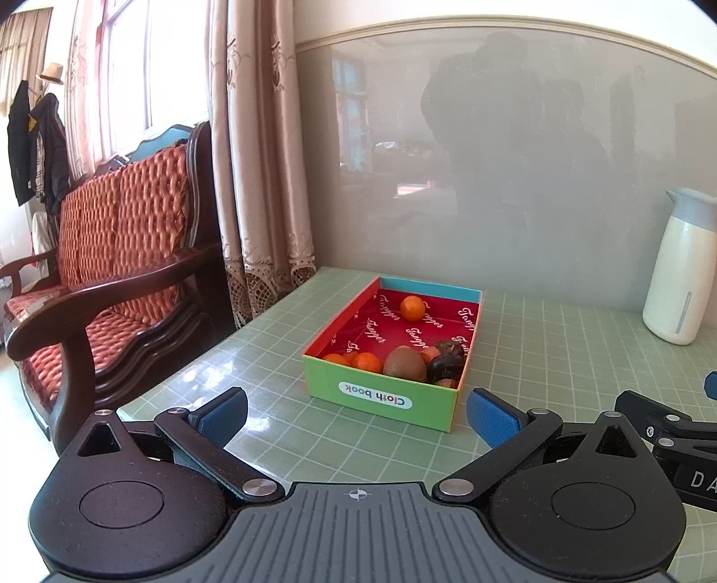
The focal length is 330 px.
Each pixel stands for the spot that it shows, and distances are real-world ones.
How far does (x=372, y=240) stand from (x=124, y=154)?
1068 millimetres

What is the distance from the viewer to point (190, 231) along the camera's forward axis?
2.463ft

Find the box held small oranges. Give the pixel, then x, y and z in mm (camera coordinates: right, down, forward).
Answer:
[412, 308], at (82, -2, 495)

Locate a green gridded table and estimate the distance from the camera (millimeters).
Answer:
[538,359], 409 millimeters

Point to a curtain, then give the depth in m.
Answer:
[260, 180], 0.643 m

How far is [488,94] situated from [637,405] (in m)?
0.589

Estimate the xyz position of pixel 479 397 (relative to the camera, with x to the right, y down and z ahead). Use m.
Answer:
(0.048, 0.034, 0.122)

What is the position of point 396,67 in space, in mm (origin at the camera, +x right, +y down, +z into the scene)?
(78, -486, 537)

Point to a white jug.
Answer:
(681, 278)

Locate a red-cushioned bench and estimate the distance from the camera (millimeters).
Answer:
(112, 251), 953 millimeters

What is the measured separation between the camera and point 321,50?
57.8 centimetres

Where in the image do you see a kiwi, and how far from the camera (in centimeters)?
(404, 364), 34.6 centimeters

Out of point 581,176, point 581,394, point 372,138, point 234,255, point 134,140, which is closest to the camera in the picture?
point 581,394

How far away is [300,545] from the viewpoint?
45 mm

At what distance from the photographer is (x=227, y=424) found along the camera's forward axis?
109 millimetres

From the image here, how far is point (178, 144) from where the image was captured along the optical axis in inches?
28.61

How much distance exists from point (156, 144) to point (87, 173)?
0.876 metres

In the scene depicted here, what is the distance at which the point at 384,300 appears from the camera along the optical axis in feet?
1.782

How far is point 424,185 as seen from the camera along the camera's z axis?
2.057 ft

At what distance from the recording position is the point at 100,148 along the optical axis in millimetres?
1236

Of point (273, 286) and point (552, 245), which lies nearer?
point (552, 245)

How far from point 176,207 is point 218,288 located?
243 millimetres

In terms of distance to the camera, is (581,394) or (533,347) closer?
(581,394)
